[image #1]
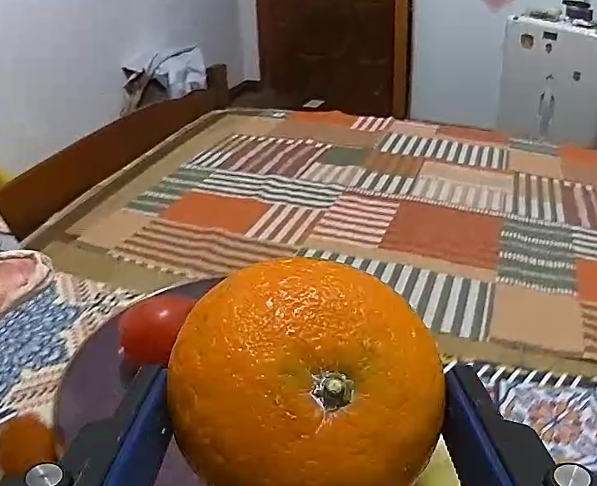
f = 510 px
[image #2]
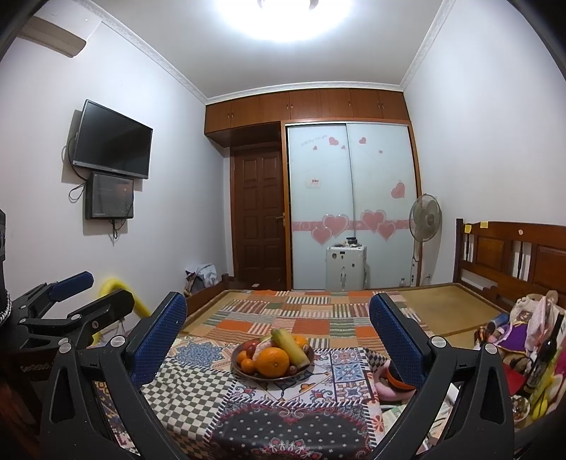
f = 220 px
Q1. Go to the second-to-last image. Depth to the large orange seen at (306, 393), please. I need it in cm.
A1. about 9.5 cm

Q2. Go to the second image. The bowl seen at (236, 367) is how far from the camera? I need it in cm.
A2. about 41.1 cm

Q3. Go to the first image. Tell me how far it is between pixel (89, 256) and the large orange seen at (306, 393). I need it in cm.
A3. about 75.5 cm

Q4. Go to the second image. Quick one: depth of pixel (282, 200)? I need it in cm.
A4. about 296.7 cm

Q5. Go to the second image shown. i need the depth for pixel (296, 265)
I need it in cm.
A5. about 240.4 cm

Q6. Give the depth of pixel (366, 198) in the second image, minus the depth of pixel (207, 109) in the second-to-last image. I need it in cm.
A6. 81.8 cm

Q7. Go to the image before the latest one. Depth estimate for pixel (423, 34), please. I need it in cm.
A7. about 190.7 cm

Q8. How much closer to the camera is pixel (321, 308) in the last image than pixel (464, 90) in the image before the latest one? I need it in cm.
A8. 72.4 cm

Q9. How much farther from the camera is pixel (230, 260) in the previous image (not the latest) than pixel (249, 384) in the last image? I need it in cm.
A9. 37.5 cm

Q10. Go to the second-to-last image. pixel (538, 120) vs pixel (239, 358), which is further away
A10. pixel (538, 120)

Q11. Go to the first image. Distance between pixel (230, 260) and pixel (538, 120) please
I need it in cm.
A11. about 127.6 cm

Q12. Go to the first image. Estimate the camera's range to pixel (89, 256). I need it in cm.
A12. about 77.3 cm

